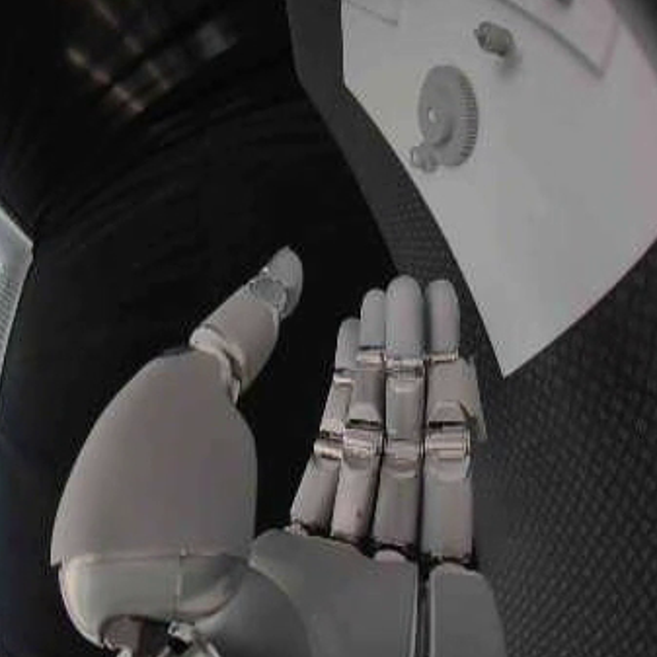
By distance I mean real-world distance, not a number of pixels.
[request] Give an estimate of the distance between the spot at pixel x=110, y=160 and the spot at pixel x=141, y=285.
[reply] About 88.0 cm, straight-line.
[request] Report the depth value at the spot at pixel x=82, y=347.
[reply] Approximately 76.2 cm.
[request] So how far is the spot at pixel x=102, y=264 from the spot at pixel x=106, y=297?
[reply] That's roughly 20.4 cm.
